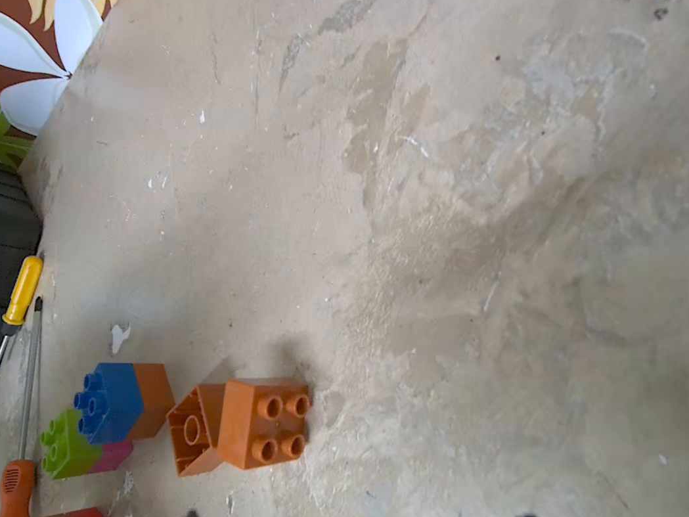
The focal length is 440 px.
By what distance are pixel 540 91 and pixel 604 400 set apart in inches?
3.84

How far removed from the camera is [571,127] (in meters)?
0.147

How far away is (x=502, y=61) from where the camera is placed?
0.168 meters

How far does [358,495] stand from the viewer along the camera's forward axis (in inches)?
6.77

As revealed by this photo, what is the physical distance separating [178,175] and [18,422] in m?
0.333

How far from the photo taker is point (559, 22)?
0.157 m

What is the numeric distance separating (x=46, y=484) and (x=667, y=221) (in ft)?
1.557

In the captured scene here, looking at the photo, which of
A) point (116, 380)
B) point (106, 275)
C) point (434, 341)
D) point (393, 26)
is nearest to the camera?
point (434, 341)

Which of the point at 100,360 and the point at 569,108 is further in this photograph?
the point at 100,360

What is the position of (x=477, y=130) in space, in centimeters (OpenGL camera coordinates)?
(5.0, 4.4, -17.0)

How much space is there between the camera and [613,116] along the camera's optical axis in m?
0.139

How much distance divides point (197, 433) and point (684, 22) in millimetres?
245

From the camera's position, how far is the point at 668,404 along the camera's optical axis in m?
0.116

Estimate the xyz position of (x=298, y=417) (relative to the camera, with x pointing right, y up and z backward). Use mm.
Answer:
(-20, -66, -193)

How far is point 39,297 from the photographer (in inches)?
17.94

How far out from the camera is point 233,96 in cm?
28.6

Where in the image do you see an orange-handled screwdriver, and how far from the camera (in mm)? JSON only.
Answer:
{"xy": [9, 512], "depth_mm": 368}

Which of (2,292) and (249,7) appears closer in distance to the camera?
(249,7)
